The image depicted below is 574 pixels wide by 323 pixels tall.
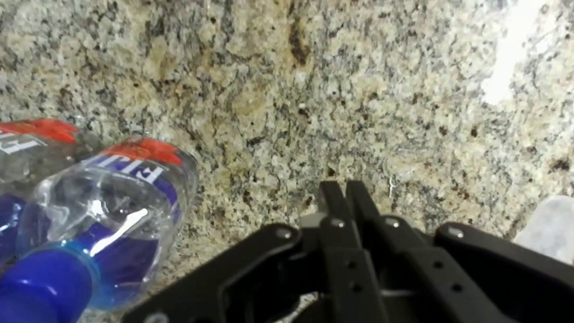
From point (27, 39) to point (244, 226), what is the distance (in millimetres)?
211

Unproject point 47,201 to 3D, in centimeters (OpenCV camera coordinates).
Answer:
(-10.8, 1.8, 17.0)

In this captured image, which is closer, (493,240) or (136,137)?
(493,240)

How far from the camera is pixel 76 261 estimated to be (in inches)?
5.80

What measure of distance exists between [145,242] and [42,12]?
0.200 metres

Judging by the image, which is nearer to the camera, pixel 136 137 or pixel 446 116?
pixel 136 137

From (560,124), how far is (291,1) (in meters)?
0.234

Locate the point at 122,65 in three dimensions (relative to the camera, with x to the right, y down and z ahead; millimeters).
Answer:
(-121, -71, 282)

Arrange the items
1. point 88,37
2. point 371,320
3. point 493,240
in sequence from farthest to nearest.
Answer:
point 88,37 → point 493,240 → point 371,320

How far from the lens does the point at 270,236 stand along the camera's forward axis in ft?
0.396

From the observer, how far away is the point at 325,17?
0.934ft

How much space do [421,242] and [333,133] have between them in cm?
19.1

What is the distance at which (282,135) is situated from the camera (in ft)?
0.991

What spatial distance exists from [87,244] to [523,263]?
15.7 centimetres

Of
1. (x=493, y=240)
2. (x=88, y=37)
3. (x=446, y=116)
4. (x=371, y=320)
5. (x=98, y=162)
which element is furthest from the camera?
(x=446, y=116)

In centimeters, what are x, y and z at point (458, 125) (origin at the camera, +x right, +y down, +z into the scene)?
(13.6, -2.9, 31.0)

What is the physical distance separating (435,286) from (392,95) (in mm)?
230

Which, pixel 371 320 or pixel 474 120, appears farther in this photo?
pixel 474 120

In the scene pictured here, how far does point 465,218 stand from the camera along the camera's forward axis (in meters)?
0.329

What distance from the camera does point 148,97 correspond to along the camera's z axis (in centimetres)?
28.8

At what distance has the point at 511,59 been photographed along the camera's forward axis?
301mm

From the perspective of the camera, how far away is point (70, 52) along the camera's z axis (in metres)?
0.277

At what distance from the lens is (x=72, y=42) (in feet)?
0.905
